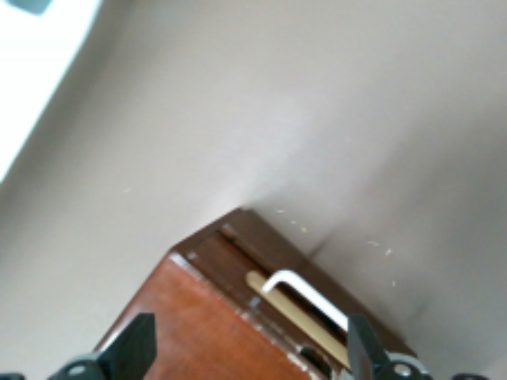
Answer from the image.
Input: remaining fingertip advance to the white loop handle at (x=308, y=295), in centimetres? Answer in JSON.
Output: {"estimate_cm": 15.8}
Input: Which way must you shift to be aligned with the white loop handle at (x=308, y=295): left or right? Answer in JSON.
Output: {"estimate": "right"}
